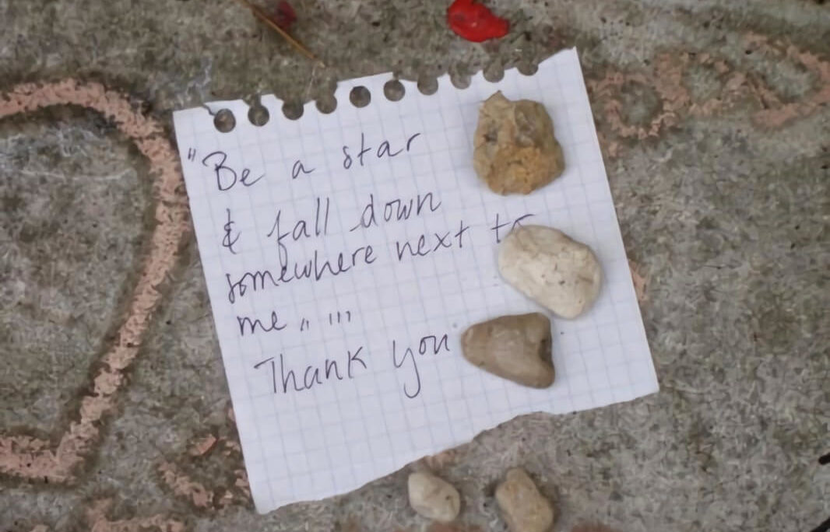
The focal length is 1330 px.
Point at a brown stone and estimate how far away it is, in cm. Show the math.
Position in the image: (515, 146)
Endpoints: (495, 92), (532, 190)
Span in pixels = √((532 - 495)² + (190 - 92)²) = 105 px
Actual span ≈ 2.6 cm
Distance = focal length × actual span / span in pixels = 1330 × 2.6 / 105 = 32.9 cm
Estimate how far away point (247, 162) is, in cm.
33.7
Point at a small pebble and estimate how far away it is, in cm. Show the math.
Position in the image: (551, 269)
Endpoints: (504, 239), (596, 298)
Span in pixels = √((596 - 504)² + (298 - 239)²) = 109 px
Actual span ≈ 2.7 cm
Distance = focal length × actual span / span in pixels = 1330 × 2.7 / 109 = 32.9 cm
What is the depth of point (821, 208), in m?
0.341
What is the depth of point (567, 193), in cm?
34.0
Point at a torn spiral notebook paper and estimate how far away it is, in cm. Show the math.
Position in the image: (390, 278)
Endpoints: (217, 321), (616, 218)
Span in pixels = √((616 - 217)² + (321 - 218)²) = 412 px
Actual span ≈ 10.4 cm
Distance = focal length × actual span / span in pixels = 1330 × 10.4 / 412 = 33.6 cm
